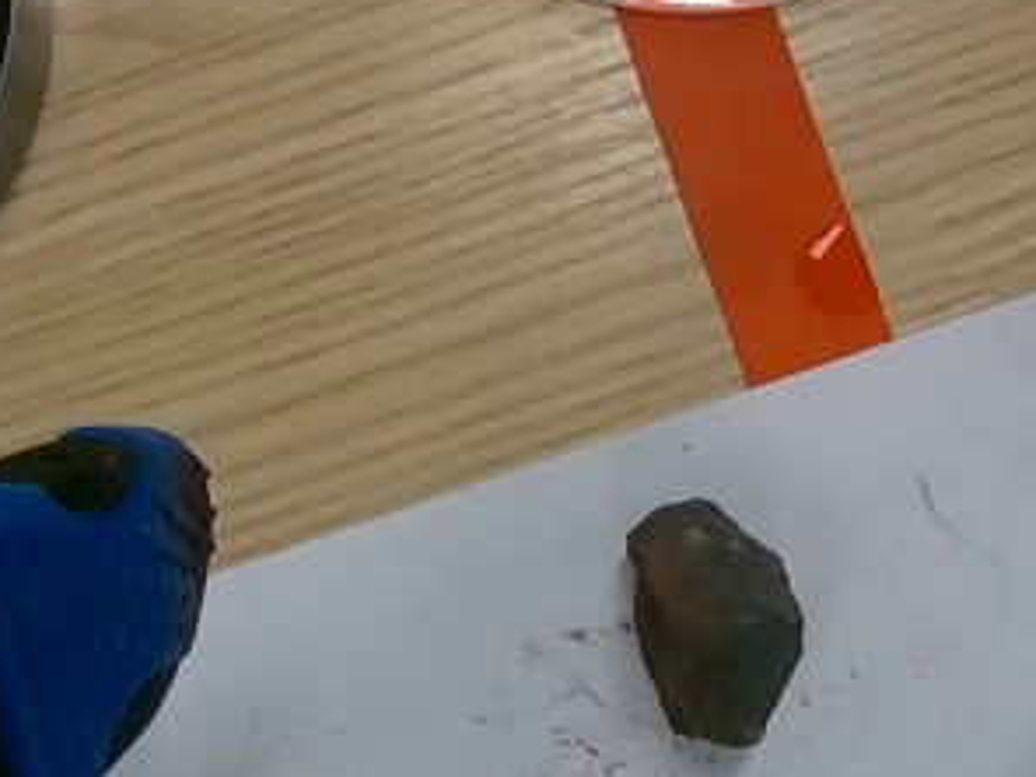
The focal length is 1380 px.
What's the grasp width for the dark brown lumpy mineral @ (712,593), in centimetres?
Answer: Something like 2.0 cm.
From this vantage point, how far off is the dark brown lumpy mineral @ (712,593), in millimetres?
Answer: The dark brown lumpy mineral @ (712,593) sits about 157 mm away.
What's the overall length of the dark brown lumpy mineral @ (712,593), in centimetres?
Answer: Around 2.9 cm long.
